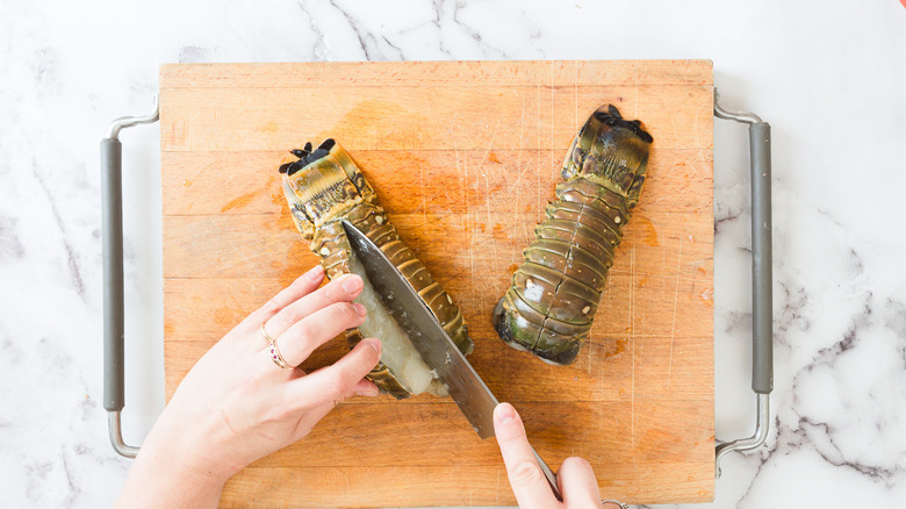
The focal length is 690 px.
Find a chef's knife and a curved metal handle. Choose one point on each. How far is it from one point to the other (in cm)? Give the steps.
Chef's knife: at (431, 338), depth: about 47.6 cm
Curved metal handle: at (756, 273), depth: about 51.1 cm
Gap across the image: about 24.6 cm
Depth gap = 51.1 - 47.6 = 3.5 cm
Total distance = sqrt(gap across the image^2 + depth gap^2) = sqrt(24.6^2 + 3.5^2) = 24.8 cm
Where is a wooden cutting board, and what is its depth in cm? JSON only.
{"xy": [472, 246], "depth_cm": 50.5}
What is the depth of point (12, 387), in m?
0.537
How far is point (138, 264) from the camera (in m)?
0.533
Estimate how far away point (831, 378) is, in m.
0.541
